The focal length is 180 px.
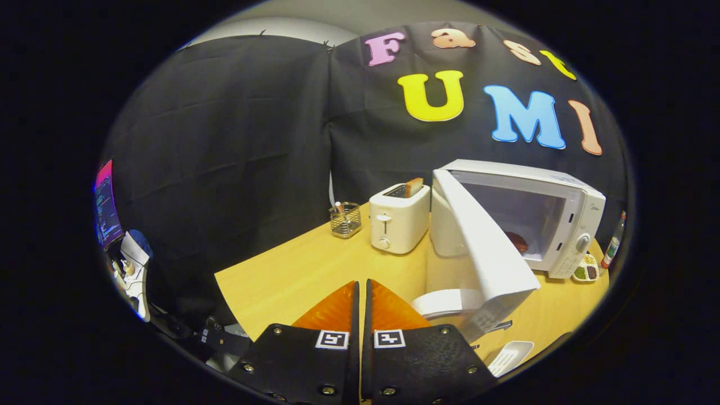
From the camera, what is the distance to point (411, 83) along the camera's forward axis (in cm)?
65.0

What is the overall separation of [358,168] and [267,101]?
629 millimetres

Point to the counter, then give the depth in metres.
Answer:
(292,275), 0.407 metres

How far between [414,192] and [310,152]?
65.1cm

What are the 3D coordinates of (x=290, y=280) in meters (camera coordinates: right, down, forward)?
(-0.180, 0.195, 0.390)

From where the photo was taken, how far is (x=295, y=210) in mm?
903

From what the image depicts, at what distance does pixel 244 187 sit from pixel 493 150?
1075 mm

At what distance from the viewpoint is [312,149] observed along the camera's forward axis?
0.89 m

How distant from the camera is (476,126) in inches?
22.88

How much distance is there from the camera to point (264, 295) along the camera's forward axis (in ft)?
1.09

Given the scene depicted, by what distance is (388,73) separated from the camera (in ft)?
2.24

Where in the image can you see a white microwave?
[562, 224]

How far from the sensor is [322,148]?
3.058 feet

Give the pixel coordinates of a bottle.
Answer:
[613,242]

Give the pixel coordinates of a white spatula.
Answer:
(509, 357)

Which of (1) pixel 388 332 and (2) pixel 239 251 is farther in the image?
(2) pixel 239 251

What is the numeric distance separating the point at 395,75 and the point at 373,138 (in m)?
0.42

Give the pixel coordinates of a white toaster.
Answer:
[398,218]

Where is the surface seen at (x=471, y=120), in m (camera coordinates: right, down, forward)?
(0.440, -0.425, 0.582)

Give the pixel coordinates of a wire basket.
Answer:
[345,219]

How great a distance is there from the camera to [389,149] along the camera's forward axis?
0.83 meters

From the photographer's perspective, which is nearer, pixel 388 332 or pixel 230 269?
pixel 388 332

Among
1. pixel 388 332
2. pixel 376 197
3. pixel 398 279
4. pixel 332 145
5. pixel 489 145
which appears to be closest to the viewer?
pixel 388 332
